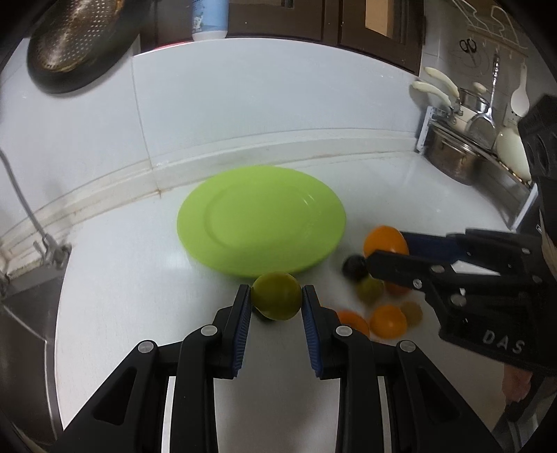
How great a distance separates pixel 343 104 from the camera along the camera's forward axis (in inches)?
14.36

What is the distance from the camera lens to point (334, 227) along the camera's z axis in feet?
0.812

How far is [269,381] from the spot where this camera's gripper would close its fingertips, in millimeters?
82

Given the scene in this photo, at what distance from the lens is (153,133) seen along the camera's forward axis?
26.8 centimetres

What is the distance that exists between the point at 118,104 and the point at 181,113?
0.354 ft

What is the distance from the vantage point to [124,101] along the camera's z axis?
208 mm

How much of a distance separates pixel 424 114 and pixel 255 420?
2.559 ft

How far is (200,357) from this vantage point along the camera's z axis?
0.205 ft

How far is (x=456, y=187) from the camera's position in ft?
1.319

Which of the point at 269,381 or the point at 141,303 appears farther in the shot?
the point at 141,303

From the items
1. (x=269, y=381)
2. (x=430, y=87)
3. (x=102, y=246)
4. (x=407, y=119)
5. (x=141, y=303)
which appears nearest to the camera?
(x=269, y=381)

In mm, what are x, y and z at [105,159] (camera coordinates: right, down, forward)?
(-279, -126, 250)

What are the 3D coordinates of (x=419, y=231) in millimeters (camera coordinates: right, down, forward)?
(216, -7, 271)

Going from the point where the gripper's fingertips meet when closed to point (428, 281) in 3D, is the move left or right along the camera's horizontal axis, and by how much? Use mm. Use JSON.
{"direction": "right", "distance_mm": 75}

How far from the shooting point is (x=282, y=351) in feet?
0.531

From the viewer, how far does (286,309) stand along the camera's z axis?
0.379 ft

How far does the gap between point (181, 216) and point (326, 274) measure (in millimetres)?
186

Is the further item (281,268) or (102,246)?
(102,246)

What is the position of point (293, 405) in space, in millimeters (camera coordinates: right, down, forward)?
(13, 131, 128)

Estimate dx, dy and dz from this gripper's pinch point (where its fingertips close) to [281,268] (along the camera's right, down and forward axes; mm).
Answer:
(5, -4, 71)

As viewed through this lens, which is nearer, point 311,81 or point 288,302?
point 288,302

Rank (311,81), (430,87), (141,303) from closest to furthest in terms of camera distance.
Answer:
(141,303) < (311,81) < (430,87)

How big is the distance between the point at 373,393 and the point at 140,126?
0.380 m

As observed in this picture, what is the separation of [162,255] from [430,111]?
706 mm

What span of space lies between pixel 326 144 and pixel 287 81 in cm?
15.7

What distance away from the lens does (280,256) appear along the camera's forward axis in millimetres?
220

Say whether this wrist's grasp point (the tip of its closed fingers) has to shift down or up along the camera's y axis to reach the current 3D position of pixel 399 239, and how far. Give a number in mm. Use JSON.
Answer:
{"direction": "up", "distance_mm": 32}
